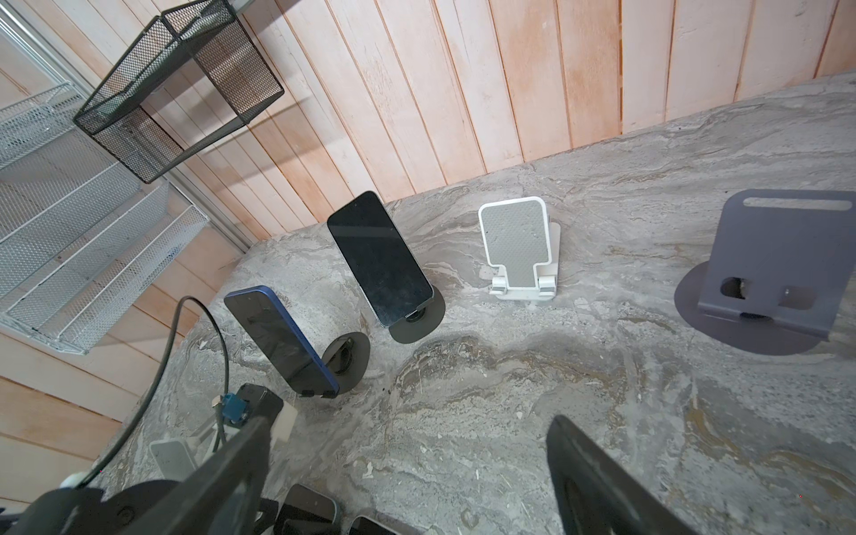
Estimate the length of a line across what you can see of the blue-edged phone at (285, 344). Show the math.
Actual span ≈ 15.0 cm
Endpoints: (242, 290), (327, 397)
Apparent span = sqrt((327 - 242)^2 + (397 - 290)^2) = 137 px
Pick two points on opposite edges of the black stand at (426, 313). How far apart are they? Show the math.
Actual span ≈ 7.8 cm
Endpoints: (398, 342), (443, 298)
Apparent span = sqrt((443 - 398)^2 + (342 - 298)^2) = 63 px
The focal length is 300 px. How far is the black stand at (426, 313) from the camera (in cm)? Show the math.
Depth = focal length * actual span / apparent span = 300 * 7.8 / 63 = 37.1 cm
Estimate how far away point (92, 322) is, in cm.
52.2
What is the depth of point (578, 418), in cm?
24.2
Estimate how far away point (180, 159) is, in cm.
52.4
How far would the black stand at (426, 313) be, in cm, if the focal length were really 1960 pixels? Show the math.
Depth = focal length * actual span / apparent span = 1960 * 7.8 / 63 = 242.7 cm
